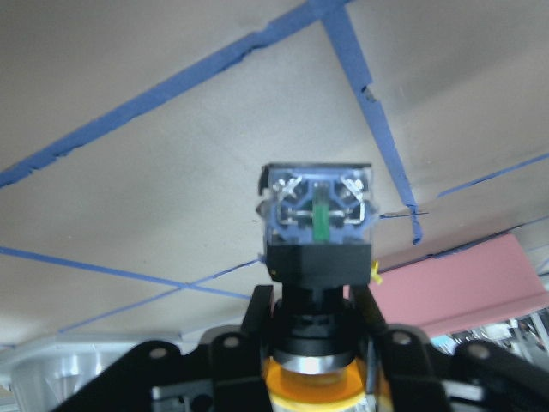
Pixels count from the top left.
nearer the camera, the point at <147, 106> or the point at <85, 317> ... The point at <147, 106>
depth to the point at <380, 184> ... 11.6 in
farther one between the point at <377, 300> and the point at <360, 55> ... The point at <377, 300>
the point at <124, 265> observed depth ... 12.8 in
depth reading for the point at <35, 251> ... 10.4 in
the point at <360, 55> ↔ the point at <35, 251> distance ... 9.4 in
